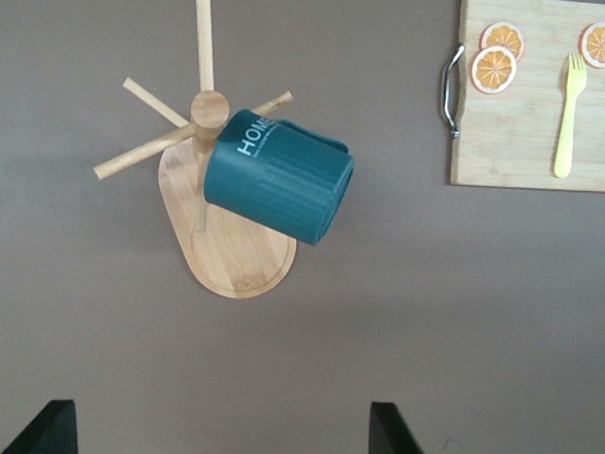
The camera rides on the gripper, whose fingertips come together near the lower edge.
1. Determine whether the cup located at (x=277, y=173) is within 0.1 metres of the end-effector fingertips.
No.
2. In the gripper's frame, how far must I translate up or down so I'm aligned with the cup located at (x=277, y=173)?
0.096 metres up.
